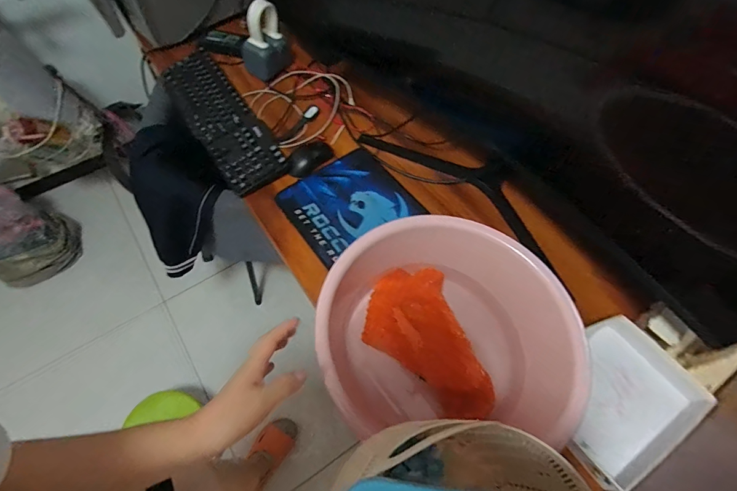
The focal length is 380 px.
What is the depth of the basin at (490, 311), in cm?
57.9
